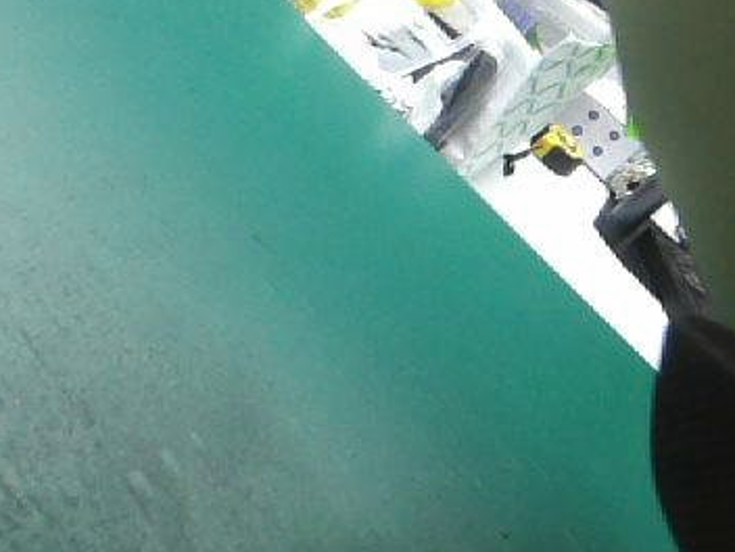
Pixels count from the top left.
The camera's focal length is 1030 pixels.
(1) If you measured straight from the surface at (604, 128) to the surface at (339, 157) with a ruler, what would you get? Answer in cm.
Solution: ~78.8 centimeters
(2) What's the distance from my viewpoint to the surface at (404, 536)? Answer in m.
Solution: ~0.530 meters
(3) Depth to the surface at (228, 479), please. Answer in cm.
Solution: ~47.4 centimeters
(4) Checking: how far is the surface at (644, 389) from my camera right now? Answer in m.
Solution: ~0.825 meters
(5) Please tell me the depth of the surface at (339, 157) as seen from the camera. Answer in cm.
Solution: ~75.3 centimeters
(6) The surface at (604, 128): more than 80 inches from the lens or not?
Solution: no
